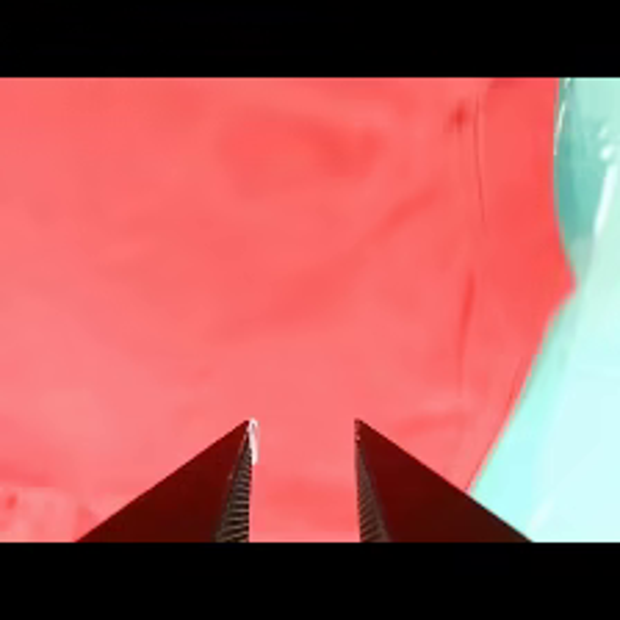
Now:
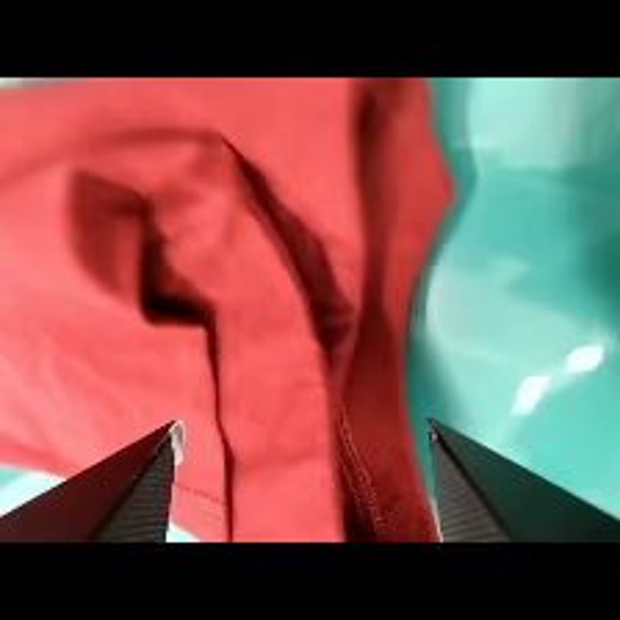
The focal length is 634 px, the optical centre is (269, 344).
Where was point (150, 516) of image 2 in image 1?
on the gripper
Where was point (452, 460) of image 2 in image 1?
on the gripper
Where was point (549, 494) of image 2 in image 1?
on the gripper
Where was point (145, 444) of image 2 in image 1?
on the gripper
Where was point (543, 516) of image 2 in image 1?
on the gripper
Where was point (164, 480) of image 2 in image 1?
on the gripper
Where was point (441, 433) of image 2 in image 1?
on the gripper
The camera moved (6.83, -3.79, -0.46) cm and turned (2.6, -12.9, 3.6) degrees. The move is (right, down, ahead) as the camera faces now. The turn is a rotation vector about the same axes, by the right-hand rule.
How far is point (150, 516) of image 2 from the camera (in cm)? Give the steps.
Same point in image 1: it moves with the camera, so can't triangulate
Depth ~ 14.4 cm
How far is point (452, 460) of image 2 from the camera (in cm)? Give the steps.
Same point in image 1: it moves with the camera, so can't triangulate
Depth ~ 14.5 cm
